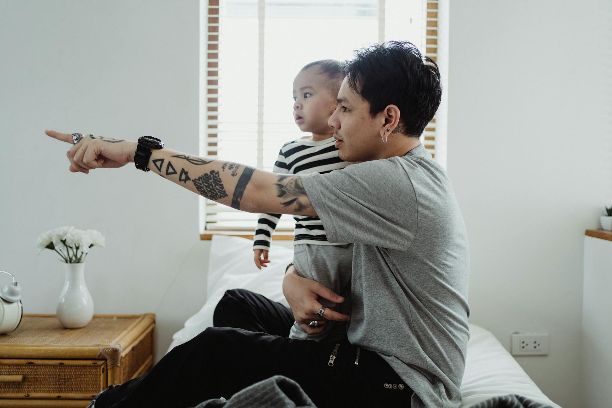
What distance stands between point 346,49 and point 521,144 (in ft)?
3.09

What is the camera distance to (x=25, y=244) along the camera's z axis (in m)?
2.06

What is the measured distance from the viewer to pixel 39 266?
81.3 inches

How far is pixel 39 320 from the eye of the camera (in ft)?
6.43

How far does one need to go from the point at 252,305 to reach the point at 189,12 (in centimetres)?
140

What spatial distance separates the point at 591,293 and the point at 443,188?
1.44 meters

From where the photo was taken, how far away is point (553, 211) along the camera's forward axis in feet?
6.59

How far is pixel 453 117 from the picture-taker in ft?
6.61

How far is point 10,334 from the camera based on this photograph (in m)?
1.74

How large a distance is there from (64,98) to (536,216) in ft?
7.40

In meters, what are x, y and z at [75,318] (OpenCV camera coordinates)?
(-0.96, 0.48, 1.82)

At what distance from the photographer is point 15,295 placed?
5.66 ft

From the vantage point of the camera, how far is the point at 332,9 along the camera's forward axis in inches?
85.4

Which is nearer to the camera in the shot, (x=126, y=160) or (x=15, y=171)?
(x=126, y=160)

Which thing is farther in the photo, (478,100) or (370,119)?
(478,100)

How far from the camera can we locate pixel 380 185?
35.5 inches

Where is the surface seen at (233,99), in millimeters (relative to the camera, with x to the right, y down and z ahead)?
(-364, -525, 2209)

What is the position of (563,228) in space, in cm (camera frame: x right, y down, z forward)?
(118, 11, 201)

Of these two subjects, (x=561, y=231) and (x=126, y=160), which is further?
(x=561, y=231)

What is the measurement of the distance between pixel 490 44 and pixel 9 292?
2284 mm

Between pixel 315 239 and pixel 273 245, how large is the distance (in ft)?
2.83
